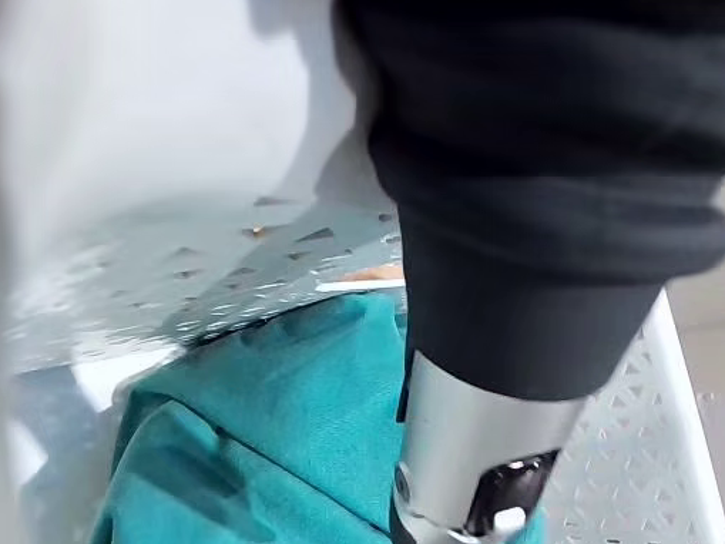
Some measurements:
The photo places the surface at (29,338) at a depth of 4 inches.
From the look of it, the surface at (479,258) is 3 inches from the camera.
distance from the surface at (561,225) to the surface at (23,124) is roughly 3 inches
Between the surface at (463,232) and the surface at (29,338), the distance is 4 inches.
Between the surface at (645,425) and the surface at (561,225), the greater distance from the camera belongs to the surface at (645,425).
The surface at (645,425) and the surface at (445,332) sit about 6 inches from each other.
